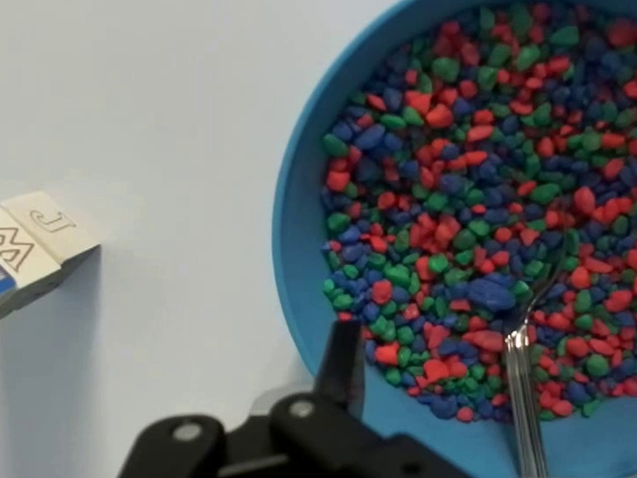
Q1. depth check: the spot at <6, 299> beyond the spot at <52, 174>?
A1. no

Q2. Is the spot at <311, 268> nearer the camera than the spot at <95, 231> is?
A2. yes

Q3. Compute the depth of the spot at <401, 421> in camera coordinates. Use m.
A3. roughly 0.228 m

